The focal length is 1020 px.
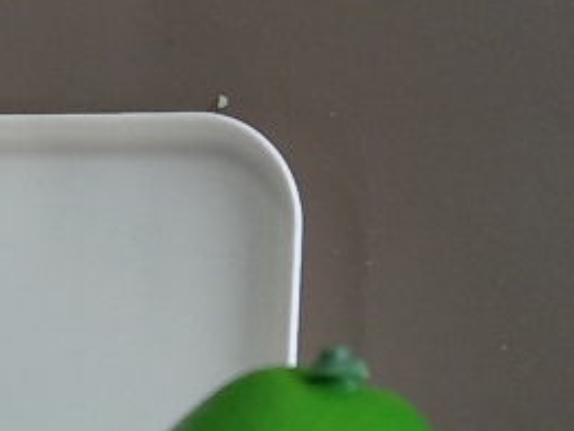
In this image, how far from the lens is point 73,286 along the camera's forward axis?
33.0 centimetres

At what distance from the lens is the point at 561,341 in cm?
29.4

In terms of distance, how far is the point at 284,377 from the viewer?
5.13 inches

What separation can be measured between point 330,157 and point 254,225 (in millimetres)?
32

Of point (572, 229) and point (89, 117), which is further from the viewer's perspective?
point (89, 117)

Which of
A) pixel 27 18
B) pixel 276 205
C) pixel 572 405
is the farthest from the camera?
pixel 27 18

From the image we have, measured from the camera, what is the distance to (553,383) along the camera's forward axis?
11.56 inches

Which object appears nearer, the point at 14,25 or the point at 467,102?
the point at 467,102

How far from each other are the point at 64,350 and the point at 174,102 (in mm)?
89

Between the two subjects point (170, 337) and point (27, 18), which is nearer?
point (170, 337)

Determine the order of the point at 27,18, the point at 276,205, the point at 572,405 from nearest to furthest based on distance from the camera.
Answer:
the point at 572,405 < the point at 276,205 < the point at 27,18

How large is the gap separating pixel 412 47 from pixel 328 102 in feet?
0.10

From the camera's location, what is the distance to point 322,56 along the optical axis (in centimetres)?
32.1

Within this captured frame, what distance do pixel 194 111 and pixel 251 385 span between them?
0.21m

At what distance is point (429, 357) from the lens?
0.30 meters

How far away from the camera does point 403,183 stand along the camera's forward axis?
1.016 feet

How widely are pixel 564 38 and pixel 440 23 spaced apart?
35 millimetres

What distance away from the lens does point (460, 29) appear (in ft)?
1.02

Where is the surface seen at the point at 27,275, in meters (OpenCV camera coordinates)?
(-0.087, 0.020, 0.335)

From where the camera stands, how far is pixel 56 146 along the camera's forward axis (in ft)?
1.11

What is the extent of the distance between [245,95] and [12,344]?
0.11 meters

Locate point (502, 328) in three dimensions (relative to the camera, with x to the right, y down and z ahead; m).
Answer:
(0.060, 0.032, 0.298)

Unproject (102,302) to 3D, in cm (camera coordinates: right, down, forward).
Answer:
(-6.0, 2.8, 32.7)
